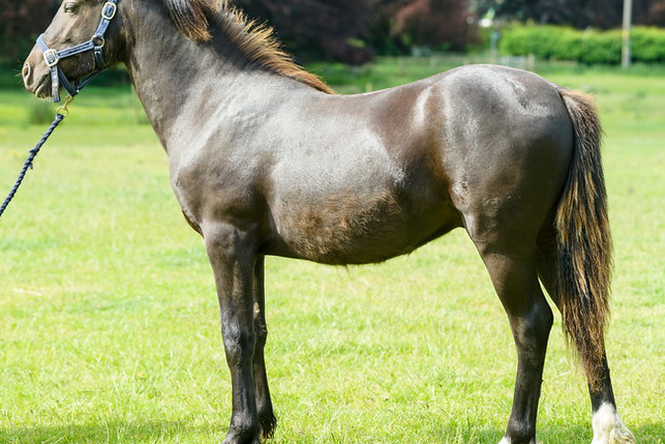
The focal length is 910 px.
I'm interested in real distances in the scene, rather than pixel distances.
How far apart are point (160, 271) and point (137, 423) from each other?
155 inches

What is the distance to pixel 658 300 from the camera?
787cm

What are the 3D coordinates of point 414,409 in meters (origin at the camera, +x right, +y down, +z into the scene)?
(0.48, 1.10, 5.38)

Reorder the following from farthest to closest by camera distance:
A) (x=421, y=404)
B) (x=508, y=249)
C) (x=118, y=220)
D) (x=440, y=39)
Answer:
(x=440, y=39) > (x=118, y=220) > (x=421, y=404) > (x=508, y=249)

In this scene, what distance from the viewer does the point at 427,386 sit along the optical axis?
572cm

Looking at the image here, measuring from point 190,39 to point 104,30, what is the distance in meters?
0.45

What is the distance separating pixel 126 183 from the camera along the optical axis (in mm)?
14845

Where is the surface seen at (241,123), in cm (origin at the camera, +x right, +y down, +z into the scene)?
(-46, -50, 467)

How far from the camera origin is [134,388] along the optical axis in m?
5.75

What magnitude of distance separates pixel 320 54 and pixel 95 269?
32727 mm

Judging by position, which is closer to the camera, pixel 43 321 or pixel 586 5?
pixel 43 321

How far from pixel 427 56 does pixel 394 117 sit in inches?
1900

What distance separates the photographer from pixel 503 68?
14.5 feet

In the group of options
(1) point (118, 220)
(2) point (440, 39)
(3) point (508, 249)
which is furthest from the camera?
(2) point (440, 39)

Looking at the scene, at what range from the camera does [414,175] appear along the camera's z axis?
4.32 metres

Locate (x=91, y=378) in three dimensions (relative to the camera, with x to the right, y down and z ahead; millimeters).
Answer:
(-1571, 1018, 5966)

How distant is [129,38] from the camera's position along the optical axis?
4.91m

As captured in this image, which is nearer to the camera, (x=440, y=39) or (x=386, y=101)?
(x=386, y=101)

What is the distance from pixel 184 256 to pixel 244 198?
5326mm

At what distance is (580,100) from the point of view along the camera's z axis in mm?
4396

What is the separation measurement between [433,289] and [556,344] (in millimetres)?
1749

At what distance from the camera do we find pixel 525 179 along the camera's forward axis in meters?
4.18

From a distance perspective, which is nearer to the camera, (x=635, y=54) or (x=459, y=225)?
(x=459, y=225)
